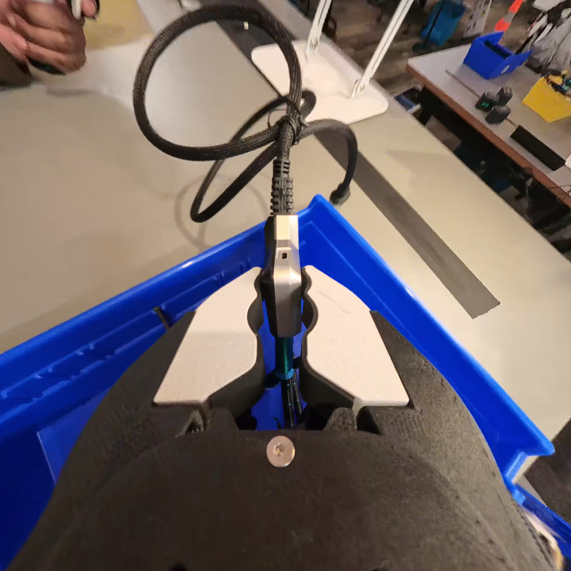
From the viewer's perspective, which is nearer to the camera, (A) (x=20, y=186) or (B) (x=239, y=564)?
(B) (x=239, y=564)

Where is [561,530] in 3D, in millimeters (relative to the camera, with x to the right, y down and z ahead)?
(527, 467, 457)

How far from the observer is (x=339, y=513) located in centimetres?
4.2

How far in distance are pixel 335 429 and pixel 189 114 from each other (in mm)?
440

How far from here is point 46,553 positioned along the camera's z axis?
41mm

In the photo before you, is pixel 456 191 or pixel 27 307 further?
pixel 456 191

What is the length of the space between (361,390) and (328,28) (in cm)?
322.4

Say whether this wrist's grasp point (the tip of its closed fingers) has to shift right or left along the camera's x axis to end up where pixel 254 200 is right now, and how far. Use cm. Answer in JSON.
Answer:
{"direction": "left", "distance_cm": 3.9}

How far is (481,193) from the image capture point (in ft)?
1.18

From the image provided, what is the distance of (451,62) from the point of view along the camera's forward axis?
138.9 cm

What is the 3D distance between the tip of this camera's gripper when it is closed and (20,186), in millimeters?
347

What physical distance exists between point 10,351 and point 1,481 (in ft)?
0.34

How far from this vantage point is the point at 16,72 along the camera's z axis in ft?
1.05

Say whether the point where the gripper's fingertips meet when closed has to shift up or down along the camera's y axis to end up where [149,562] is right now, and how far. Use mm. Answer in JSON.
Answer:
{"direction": "down", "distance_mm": 51}

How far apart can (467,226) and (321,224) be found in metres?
0.26

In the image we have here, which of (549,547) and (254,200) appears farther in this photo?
(549,547)

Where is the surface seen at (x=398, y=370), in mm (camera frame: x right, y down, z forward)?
(34, 25, 71)

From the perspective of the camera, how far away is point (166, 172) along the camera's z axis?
30.7cm

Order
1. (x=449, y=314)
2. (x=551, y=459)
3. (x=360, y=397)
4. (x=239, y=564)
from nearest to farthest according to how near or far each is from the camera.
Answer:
(x=239, y=564)
(x=360, y=397)
(x=449, y=314)
(x=551, y=459)

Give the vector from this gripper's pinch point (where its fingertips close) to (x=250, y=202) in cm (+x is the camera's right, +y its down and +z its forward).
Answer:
(-4.4, -9.6, 15.9)

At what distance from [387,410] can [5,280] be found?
347 millimetres

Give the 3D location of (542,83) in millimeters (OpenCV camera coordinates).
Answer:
(1279, -1005, 1192)

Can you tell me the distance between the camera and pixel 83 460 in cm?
5.2

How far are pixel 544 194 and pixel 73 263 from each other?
1.75m

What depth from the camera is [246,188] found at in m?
0.31

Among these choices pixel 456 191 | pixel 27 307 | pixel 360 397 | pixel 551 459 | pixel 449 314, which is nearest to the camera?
pixel 360 397

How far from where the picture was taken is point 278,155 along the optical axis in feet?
0.44
